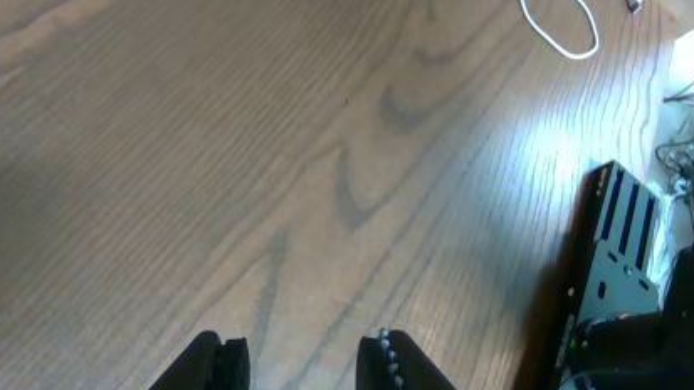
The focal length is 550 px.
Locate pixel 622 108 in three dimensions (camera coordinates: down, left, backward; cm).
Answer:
(-9.3, -29.2, -59.9)

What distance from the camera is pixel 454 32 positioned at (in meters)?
0.505

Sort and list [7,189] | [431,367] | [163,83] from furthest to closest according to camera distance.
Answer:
[163,83] > [7,189] > [431,367]

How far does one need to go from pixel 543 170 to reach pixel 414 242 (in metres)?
0.169

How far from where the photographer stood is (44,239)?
275 mm

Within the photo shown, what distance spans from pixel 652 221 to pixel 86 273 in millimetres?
472

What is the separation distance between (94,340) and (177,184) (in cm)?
9.9

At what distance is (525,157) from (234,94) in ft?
0.870

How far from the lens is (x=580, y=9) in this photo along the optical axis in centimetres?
63.5

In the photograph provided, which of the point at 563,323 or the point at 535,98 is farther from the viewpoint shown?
the point at 535,98

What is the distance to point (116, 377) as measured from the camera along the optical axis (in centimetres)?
27.1

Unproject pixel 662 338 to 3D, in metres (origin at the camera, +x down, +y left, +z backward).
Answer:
(0.086, -0.189, -0.346)

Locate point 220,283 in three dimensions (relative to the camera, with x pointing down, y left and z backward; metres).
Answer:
(0.051, 0.073, -0.315)

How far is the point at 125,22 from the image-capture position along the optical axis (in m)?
0.342

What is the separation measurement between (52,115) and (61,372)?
14.1 cm

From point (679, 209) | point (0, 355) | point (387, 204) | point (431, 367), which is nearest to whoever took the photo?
point (431, 367)

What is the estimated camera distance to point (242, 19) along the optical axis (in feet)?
1.283

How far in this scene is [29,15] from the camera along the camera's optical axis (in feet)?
1.021

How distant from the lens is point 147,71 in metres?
0.338

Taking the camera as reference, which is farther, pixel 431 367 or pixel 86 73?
pixel 86 73

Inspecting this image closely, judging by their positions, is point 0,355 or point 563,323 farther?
point 563,323

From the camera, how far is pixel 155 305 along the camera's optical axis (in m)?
0.292

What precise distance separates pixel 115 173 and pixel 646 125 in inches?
21.64
